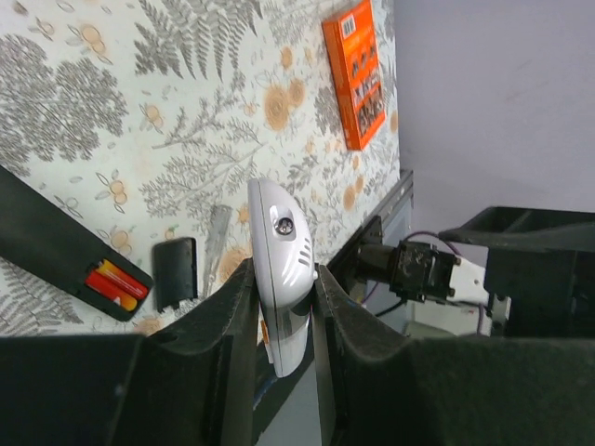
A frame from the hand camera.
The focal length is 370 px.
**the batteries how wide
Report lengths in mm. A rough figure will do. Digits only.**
20

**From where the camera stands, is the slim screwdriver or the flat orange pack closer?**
slim screwdriver

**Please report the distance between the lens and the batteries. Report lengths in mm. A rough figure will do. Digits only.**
247

